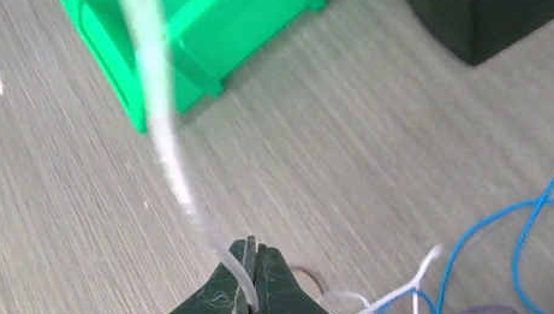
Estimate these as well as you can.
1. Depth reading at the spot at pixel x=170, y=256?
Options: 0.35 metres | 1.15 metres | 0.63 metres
0.35 metres
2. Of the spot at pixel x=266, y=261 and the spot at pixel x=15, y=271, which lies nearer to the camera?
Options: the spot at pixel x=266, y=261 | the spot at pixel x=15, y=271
the spot at pixel x=266, y=261
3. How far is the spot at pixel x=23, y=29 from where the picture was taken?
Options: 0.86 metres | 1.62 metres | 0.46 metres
0.46 metres
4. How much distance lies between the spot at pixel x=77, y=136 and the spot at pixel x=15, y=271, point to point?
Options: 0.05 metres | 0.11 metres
0.11 metres
